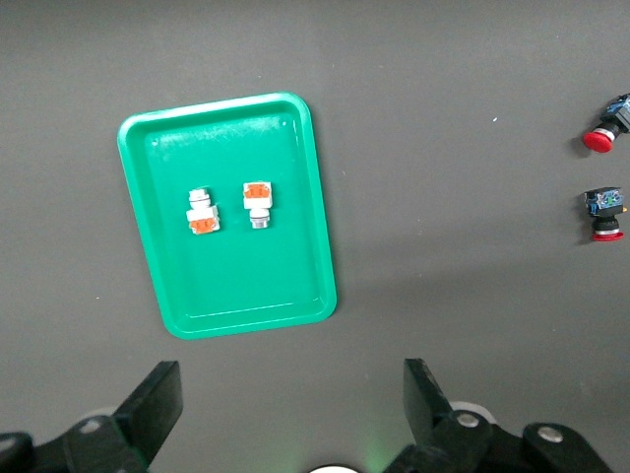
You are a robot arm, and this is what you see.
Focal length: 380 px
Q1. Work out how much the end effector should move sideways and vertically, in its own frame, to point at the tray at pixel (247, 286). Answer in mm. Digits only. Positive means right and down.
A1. -99, 45

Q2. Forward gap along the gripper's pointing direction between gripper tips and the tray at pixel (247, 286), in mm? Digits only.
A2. 423

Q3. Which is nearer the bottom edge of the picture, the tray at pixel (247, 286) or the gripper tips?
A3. the gripper tips

